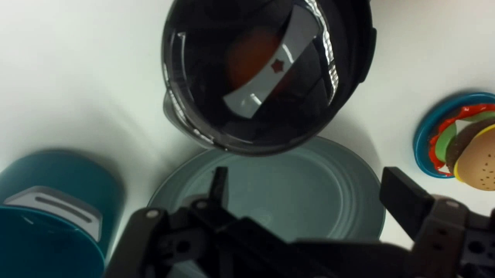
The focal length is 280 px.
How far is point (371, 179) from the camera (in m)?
0.28
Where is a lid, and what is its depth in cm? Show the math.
Pixel: (265, 66)
Edge pixels: (164, 77), (363, 77)
Apparent span = 363 - 164 = 199 px
Physical span ≈ 11.6 cm
Depth = focal length × physical span / apparent span = 280 × 11.6 / 199 = 16.3 cm
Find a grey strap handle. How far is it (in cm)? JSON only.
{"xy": [244, 99], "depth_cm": 16.6}
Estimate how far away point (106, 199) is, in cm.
25.3
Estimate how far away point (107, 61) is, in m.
0.23
